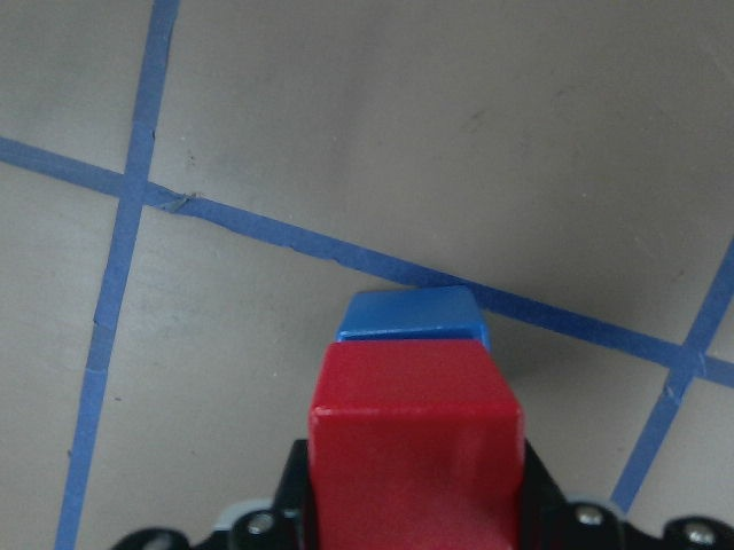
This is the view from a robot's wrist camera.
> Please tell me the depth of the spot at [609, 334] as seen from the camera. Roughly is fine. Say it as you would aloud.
Two hundred fifteen millimetres.
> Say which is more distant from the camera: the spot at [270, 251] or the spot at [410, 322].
The spot at [270, 251].
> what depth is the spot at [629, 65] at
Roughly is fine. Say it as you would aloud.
One hundred ninety-three millimetres.
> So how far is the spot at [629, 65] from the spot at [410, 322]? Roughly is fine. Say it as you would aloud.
One hundred twenty-three millimetres.
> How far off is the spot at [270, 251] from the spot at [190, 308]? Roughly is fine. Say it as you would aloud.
Forty-three millimetres.
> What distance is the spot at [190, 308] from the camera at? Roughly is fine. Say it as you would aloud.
Two hundred twenty-seven millimetres.
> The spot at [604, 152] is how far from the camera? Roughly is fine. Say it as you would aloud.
Two hundred millimetres.
